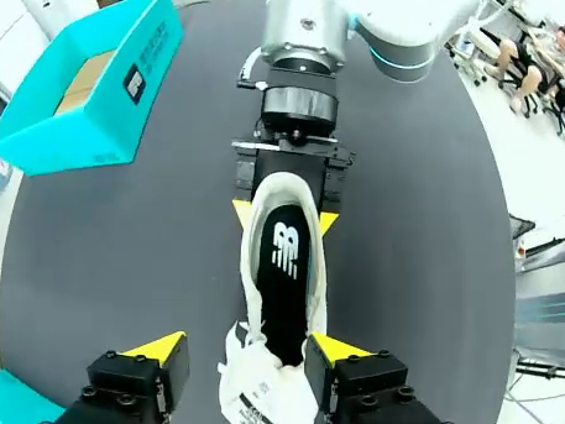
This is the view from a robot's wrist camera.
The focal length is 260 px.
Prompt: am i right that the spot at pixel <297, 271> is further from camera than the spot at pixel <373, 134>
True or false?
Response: false

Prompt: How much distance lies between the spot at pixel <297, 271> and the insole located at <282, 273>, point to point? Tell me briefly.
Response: The distance is about 0.016 meters.

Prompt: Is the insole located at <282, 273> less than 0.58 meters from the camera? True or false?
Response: true

